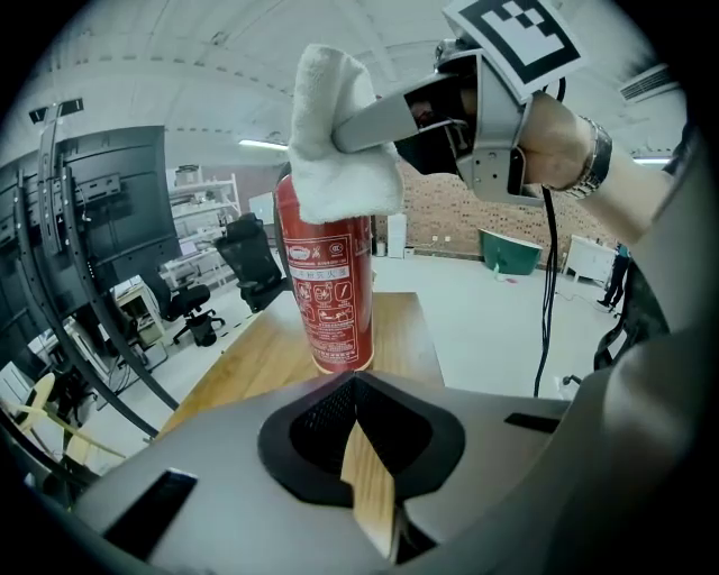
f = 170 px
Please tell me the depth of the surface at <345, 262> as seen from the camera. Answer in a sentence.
I'd say 204 millimetres.

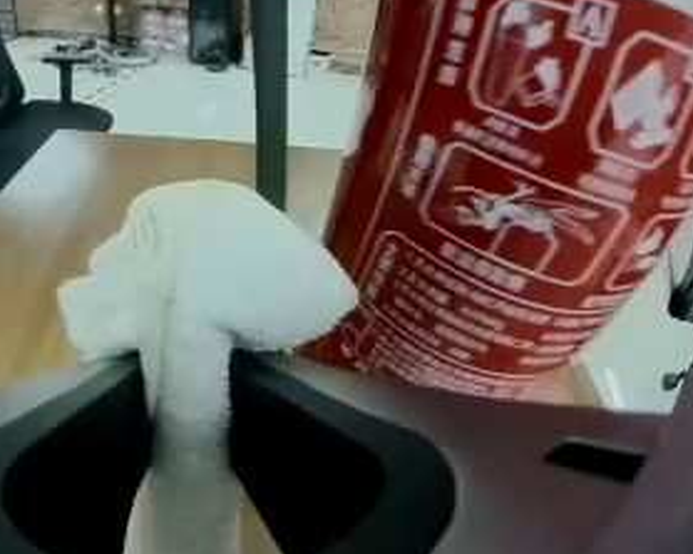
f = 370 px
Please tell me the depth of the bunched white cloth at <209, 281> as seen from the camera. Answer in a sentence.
I'd say 91 millimetres.

